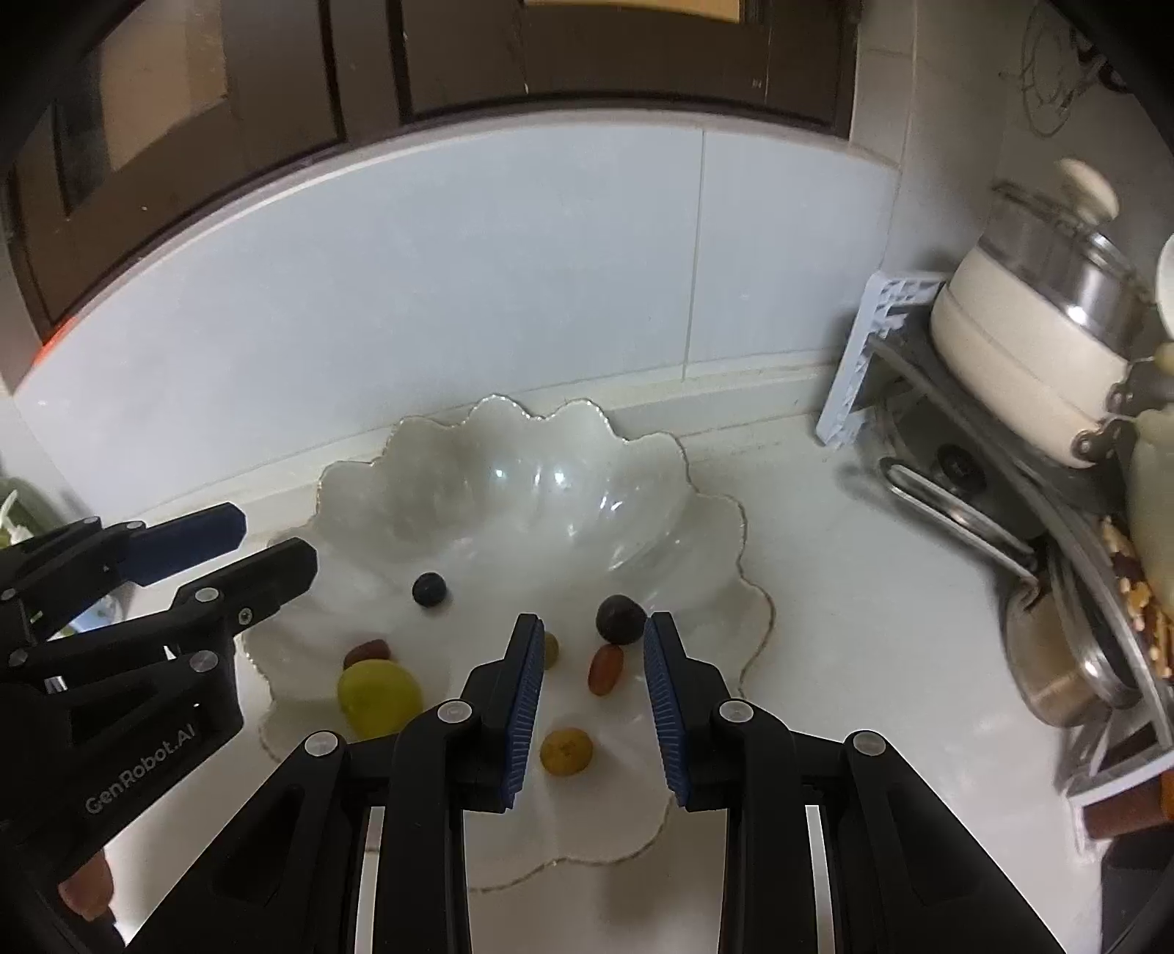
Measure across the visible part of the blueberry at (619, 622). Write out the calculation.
Real size: about 2.8 cm
Edge pixels: (614, 643), (626, 596)
Size in the image = sqrt((626 - 614)^2 + (643 - 596)^2) = 49 px
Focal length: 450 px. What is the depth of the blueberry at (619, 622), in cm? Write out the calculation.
Distance from the camera = focal length * real size / size in the image = 450 * 2.8 / 49 = 25.7 cm
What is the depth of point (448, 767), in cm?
6.3
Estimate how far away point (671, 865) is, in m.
0.18
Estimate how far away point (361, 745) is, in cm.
6.7
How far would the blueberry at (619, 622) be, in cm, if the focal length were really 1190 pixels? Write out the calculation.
Distance from the camera = focal length * real size / size in the image = 1190 * 2.8 / 49 = 68.0 cm
